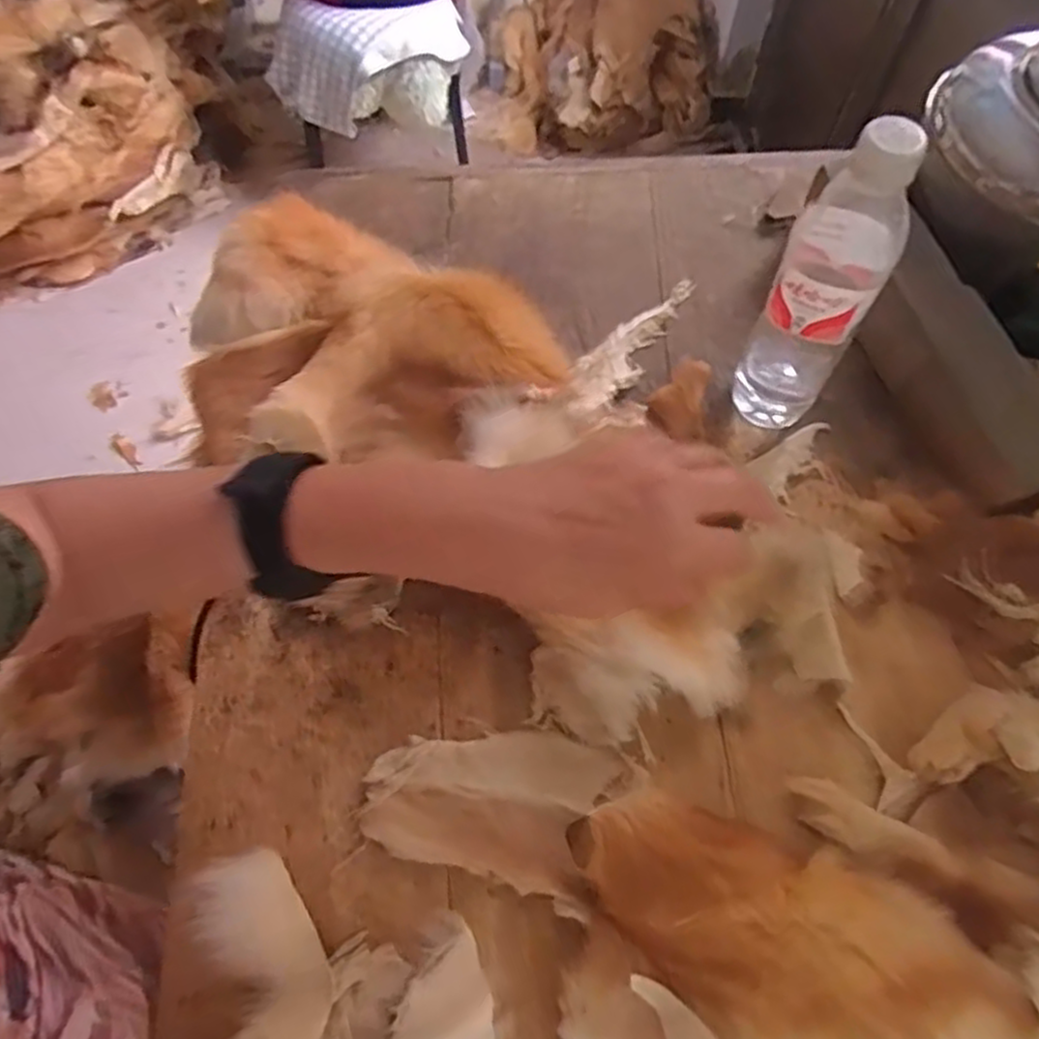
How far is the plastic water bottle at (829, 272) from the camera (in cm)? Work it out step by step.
Edge pixels: (915, 123), (745, 422)
True size ≈ 21.9 cm
Apparent size = √((915 − 745)² + (422 − 123)²) = 344 px
Focal length ≈ 750 px
Depth = focal length × true size ÷ apparent size = 750 × 21.9 ÷ 344 = 47.7 cm
